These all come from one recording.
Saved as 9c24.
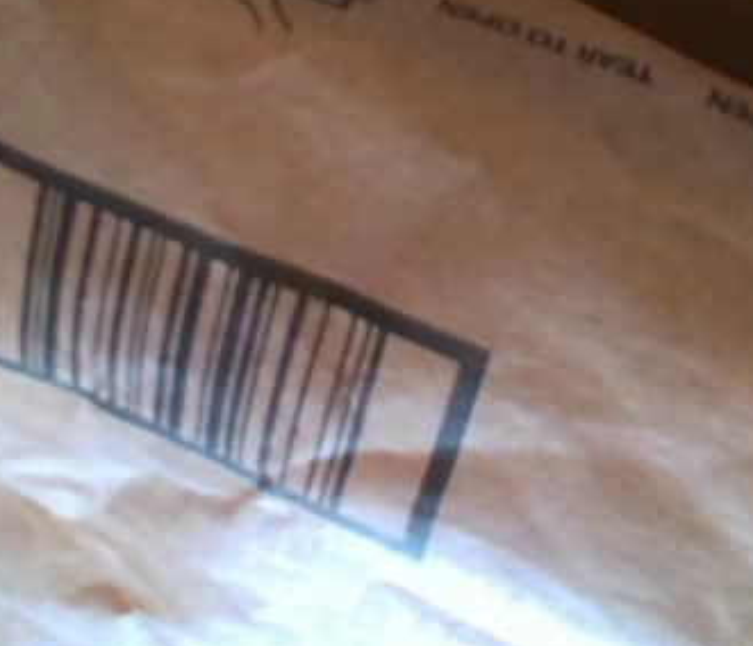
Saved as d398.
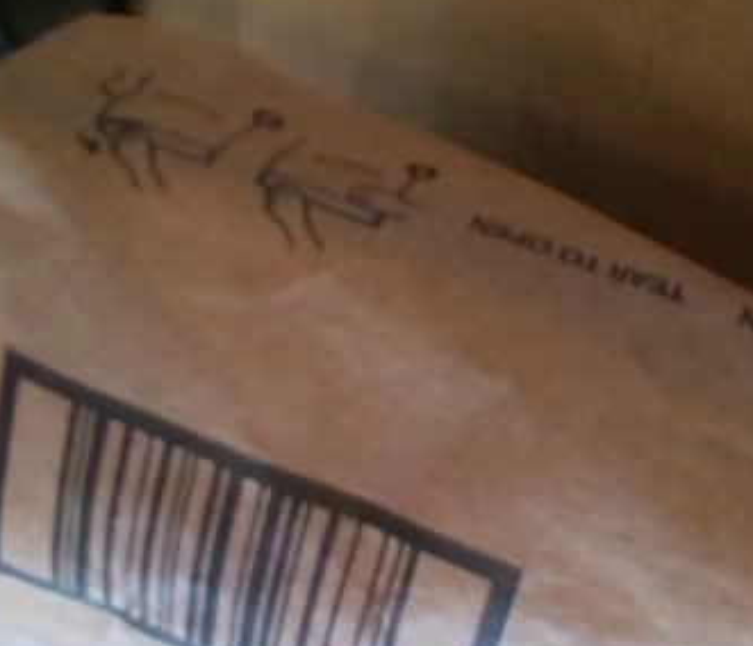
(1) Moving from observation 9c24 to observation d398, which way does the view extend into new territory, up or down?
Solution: Up.
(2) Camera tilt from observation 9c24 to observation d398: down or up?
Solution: Up.
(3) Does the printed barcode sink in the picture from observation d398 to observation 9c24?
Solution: No.
